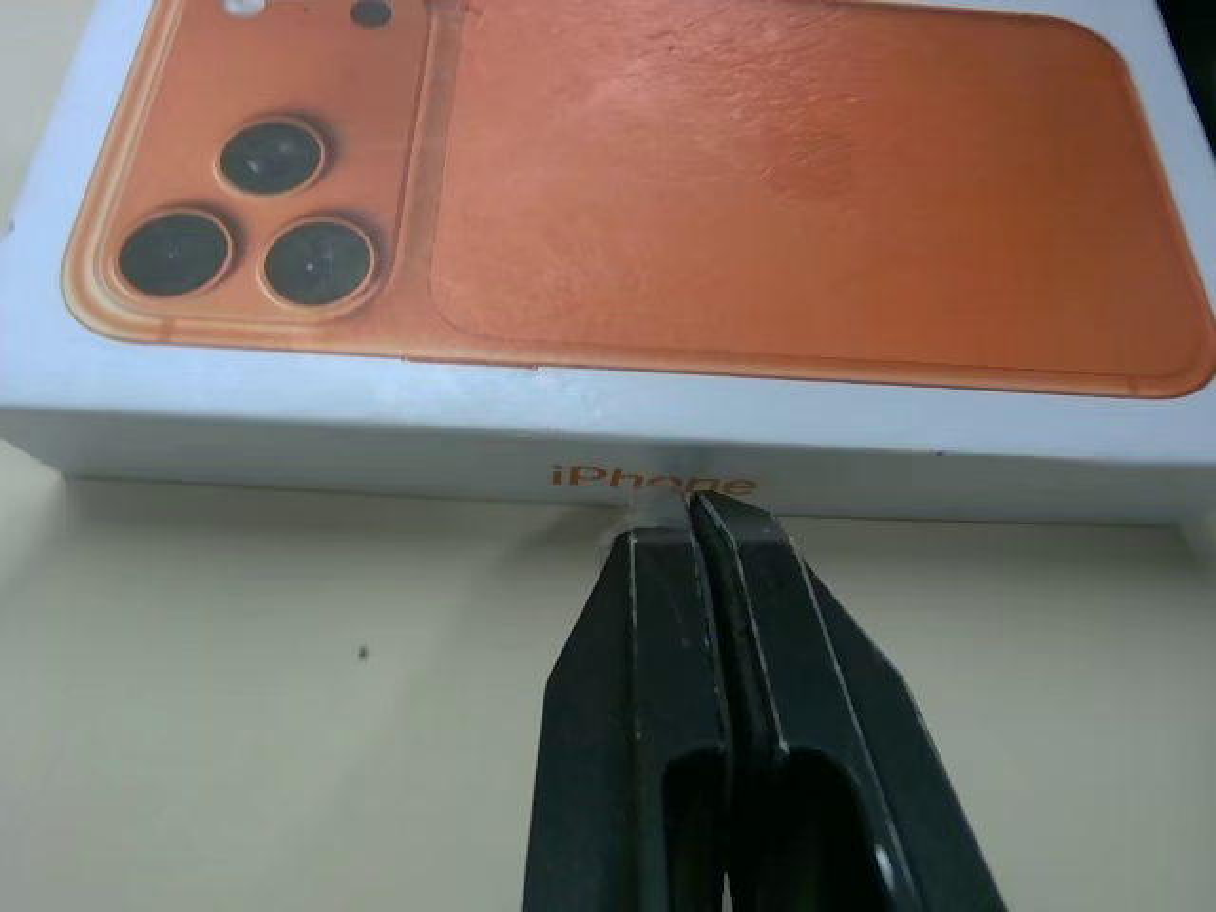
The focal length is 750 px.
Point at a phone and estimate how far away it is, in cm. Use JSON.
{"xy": [753, 189], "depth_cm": 10.1}
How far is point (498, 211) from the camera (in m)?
0.10
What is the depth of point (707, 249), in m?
0.10
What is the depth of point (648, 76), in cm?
10.7
